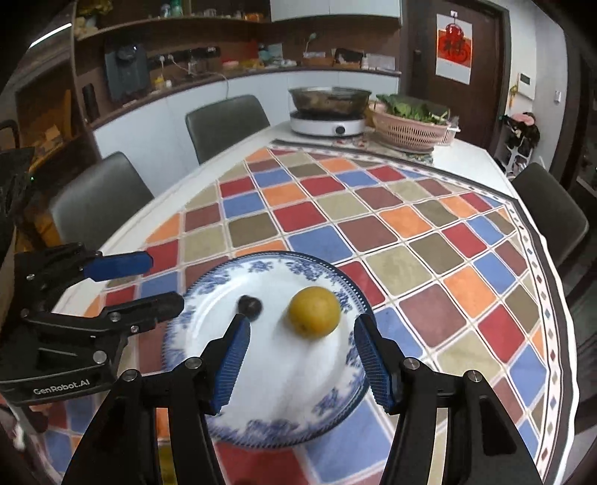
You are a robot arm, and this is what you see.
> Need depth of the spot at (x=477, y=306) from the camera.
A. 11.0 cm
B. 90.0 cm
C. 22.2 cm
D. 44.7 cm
C.
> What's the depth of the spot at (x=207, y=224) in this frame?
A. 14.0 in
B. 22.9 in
A.
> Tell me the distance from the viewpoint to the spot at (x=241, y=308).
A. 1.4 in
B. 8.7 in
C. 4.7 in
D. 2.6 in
B.
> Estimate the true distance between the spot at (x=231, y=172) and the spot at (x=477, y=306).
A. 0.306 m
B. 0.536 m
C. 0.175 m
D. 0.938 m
B.
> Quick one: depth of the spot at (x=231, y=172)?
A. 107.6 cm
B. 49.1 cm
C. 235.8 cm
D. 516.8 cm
B.
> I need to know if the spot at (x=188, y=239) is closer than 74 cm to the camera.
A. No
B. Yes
B.
